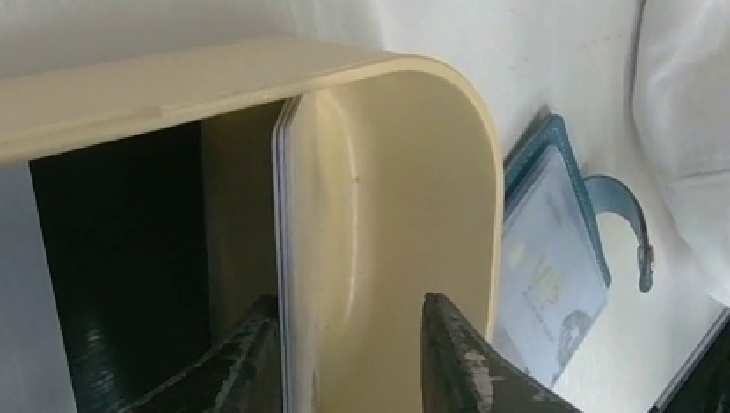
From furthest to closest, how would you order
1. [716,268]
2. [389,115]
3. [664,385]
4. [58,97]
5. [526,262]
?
[664,385]
[716,268]
[526,262]
[389,115]
[58,97]

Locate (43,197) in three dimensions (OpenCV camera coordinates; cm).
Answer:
(-5.2, -0.1, 12.3)

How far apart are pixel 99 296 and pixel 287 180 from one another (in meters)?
0.04

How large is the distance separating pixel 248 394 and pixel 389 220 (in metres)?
0.10

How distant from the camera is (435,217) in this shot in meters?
0.18

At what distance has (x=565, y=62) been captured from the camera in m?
0.25

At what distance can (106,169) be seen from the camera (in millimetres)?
131

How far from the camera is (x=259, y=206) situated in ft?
0.47

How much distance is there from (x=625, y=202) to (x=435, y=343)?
199 millimetres

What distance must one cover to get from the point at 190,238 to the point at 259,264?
14 mm

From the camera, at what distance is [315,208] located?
0.17 m

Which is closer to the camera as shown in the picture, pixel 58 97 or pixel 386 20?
pixel 58 97

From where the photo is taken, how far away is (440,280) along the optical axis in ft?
0.60

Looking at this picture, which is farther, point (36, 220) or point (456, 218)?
point (456, 218)

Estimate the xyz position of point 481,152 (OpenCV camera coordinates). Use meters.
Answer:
(0.025, -0.012, 0.161)

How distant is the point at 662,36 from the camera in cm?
27.7

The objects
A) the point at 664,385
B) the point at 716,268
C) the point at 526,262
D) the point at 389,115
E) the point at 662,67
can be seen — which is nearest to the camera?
the point at 389,115

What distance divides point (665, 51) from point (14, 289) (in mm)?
238

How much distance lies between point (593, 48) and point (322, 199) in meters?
0.14

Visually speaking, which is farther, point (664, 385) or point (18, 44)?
point (664, 385)

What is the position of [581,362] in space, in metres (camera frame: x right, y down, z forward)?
(0.094, 0.068, 0.331)

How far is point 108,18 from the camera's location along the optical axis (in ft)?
0.44

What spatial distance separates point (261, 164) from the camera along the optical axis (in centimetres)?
14.1
